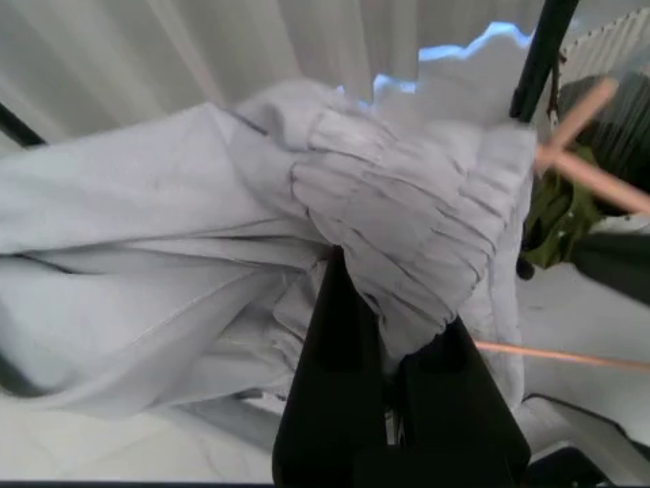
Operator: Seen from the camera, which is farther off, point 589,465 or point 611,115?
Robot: Probably point 611,115.
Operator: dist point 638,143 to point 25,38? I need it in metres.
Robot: It's about 1.511 m.
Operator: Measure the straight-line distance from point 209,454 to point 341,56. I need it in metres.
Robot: The distance is about 1.205 m.
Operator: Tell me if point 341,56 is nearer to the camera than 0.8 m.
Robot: No
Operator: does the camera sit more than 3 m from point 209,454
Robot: No
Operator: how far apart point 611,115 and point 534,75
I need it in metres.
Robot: Roughly 0.549 m in a straight line.
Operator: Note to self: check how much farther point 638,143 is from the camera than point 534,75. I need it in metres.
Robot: Approximately 0.359 m.
